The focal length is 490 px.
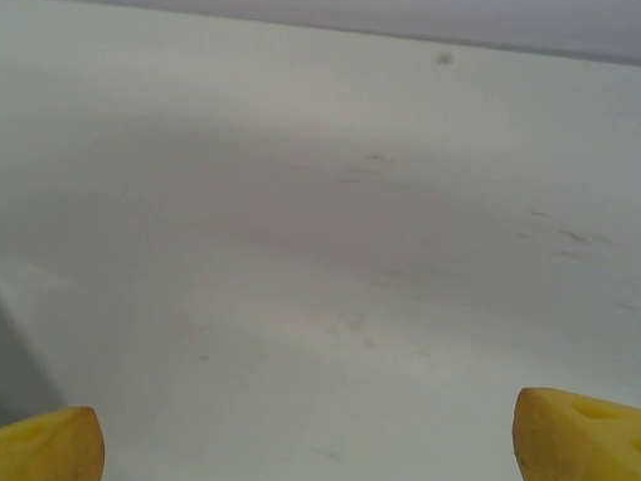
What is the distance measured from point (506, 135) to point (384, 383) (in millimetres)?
212

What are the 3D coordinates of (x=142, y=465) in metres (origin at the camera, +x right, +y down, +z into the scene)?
(-0.105, 0.133, 0.285)

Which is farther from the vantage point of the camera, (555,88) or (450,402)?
(555,88)

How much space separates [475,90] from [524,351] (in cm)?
21.7

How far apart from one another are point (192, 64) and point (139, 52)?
0.064 meters

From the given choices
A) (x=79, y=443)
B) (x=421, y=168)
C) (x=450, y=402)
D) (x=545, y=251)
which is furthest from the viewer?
(x=421, y=168)

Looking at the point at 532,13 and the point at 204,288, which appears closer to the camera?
the point at 204,288

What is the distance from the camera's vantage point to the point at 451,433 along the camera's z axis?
28.1 cm

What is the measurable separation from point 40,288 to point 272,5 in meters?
0.338

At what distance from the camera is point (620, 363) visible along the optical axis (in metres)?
0.292

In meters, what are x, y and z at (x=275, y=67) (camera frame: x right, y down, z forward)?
(-0.042, -0.157, 0.443)

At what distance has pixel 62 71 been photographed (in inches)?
18.52

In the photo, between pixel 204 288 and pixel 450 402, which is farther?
pixel 204 288

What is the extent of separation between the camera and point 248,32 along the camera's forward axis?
47.0 centimetres

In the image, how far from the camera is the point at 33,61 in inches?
18.99

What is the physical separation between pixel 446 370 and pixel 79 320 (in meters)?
0.247

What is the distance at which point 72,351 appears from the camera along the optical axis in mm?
324

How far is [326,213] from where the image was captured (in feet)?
1.184

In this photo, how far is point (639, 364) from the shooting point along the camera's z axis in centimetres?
29.1

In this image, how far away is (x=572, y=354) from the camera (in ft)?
0.974

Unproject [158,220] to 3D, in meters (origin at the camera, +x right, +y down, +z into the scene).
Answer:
(-0.125, -0.015, 0.372)

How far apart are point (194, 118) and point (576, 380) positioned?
343mm

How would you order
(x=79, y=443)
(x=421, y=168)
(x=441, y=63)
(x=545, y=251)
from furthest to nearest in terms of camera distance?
(x=441, y=63), (x=421, y=168), (x=545, y=251), (x=79, y=443)
